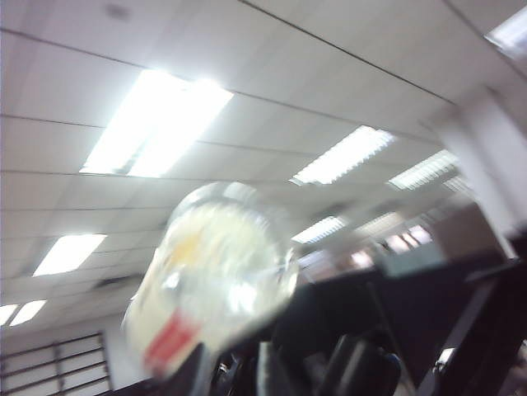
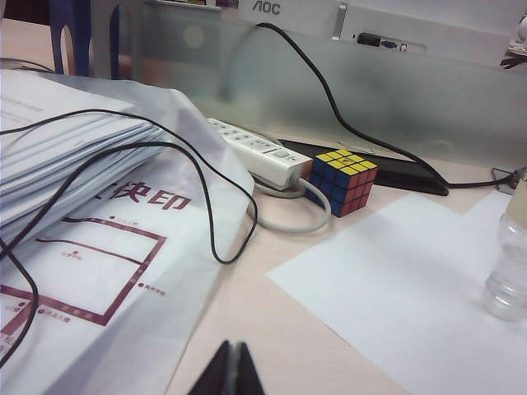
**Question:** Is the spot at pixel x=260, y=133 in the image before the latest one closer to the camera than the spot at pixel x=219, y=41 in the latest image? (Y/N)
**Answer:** N

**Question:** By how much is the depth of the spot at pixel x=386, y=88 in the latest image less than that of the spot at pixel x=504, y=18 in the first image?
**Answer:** 1.98 m

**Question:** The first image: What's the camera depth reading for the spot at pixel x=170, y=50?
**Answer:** 2.02 m

